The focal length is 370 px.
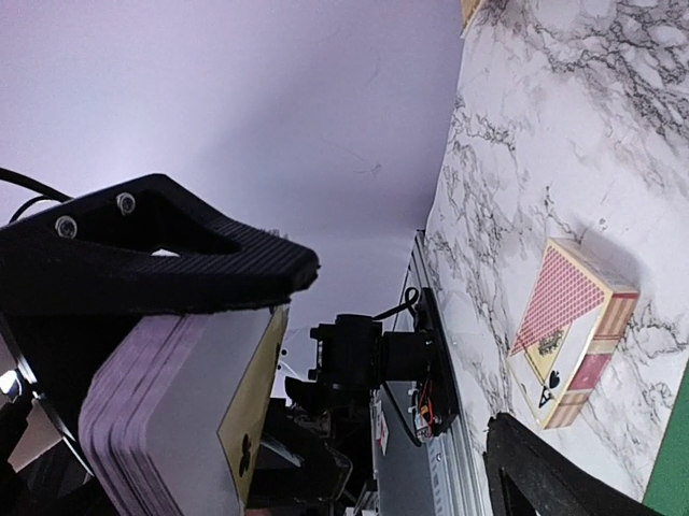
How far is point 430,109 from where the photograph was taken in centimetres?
47.2

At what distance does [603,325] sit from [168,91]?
54.1 centimetres

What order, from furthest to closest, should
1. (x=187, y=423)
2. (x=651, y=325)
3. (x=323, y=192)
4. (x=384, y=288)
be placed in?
(x=384, y=288) > (x=323, y=192) > (x=651, y=325) > (x=187, y=423)

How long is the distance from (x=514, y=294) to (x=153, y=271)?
26.4 centimetres

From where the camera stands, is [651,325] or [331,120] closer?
[651,325]

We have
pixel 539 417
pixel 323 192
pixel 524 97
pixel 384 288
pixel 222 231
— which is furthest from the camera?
pixel 384 288

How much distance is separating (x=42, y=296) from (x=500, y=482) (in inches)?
4.88

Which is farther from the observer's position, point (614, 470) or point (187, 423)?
point (614, 470)

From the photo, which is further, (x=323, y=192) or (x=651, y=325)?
(x=323, y=192)

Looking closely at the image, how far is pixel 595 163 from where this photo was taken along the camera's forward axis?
0.169 meters

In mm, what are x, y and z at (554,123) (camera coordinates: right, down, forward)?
(147, -89, 208)

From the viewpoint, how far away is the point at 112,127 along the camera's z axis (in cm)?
47.2

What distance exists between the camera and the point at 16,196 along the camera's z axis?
528 millimetres

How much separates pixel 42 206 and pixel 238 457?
753 millimetres

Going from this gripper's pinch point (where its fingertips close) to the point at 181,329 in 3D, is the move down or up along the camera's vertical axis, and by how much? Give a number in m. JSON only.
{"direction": "up", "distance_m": 0.039}

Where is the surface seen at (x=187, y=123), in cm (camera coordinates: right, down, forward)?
(-21.2, -19.0, 48.0)

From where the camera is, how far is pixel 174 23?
390 millimetres

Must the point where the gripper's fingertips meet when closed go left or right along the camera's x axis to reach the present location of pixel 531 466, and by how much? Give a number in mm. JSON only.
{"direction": "right", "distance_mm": 44}

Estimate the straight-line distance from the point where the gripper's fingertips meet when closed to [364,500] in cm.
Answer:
84.7

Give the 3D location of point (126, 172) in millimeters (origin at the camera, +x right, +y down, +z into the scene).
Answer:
(-336, -133, 521)

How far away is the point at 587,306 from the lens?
0.149m

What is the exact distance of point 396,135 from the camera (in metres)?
0.498

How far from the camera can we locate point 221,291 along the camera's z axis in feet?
0.209

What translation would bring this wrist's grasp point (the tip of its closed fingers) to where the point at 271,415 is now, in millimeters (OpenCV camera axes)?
(-20, -4, 9)

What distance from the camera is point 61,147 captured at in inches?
19.05

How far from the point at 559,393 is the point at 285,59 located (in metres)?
0.462

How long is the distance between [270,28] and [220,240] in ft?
1.424
